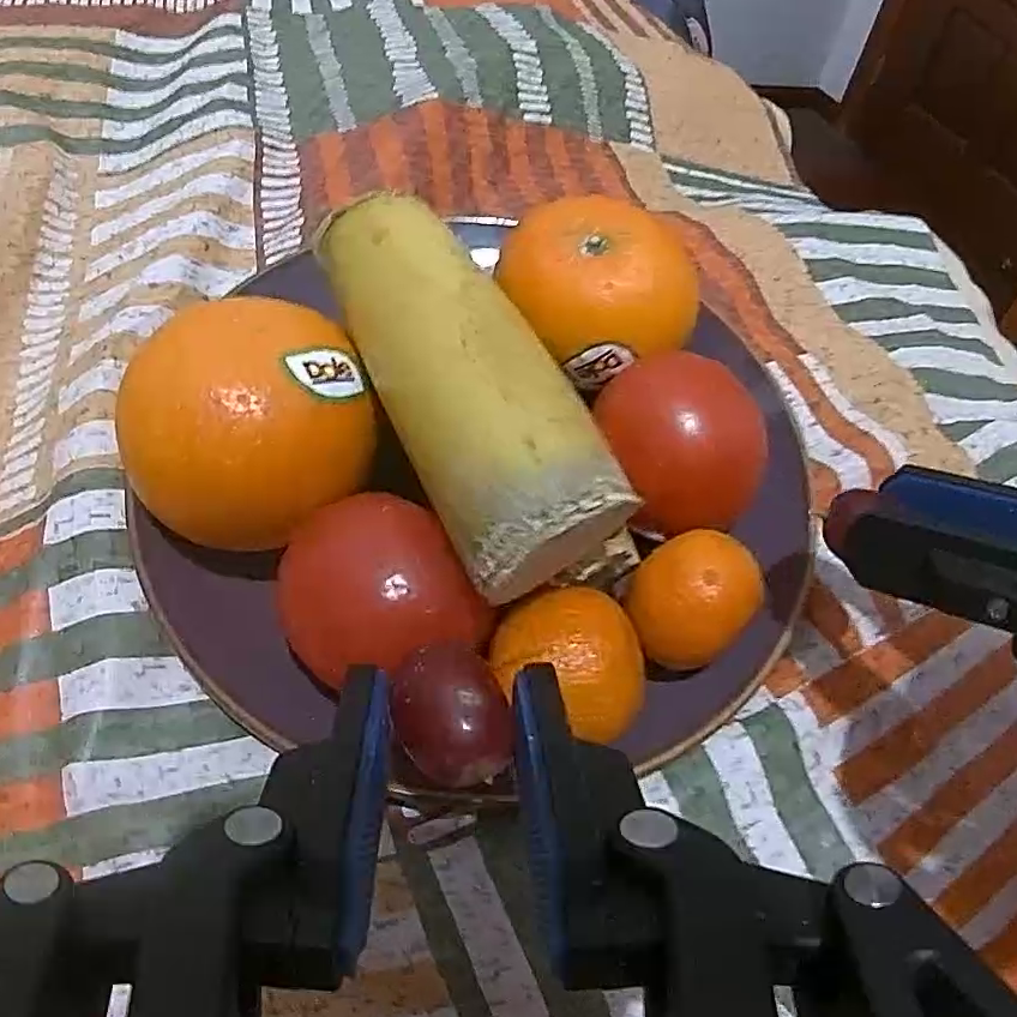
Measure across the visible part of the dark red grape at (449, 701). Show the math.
Actual size ≈ 2.5 cm
Edges: (442, 646), (462, 789)
Size in the image = √((462 - 442)² + (789 - 646)²) = 144 px
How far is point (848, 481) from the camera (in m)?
0.207
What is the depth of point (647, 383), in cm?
17.7
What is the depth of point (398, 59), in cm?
32.4
